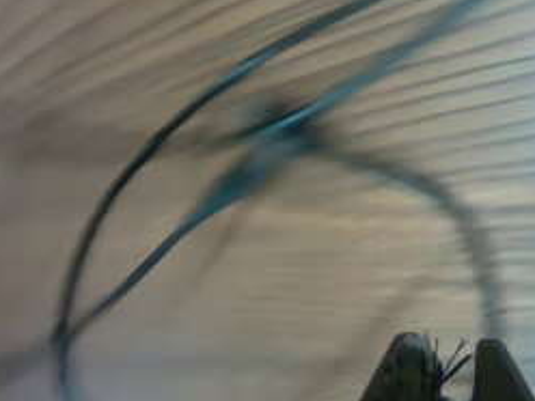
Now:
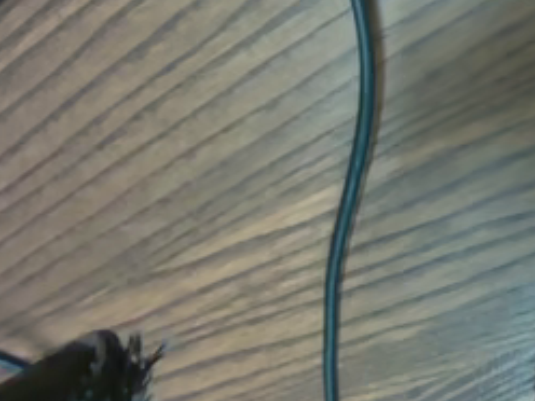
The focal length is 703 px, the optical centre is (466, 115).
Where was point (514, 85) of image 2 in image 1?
out of view
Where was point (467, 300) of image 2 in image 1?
out of view
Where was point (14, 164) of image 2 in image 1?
out of view
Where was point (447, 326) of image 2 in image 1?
out of view
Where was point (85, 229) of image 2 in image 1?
out of view
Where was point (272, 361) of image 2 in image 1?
out of view
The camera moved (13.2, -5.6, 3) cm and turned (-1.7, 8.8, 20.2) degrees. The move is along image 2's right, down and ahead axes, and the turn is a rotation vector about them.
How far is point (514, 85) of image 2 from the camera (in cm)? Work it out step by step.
Same point in image 1: out of view, so can't triangulate
Depth ~ 19.8 cm
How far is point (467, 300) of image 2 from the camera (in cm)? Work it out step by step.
Same point in image 1: out of view, so can't triangulate
Depth ~ 21.8 cm
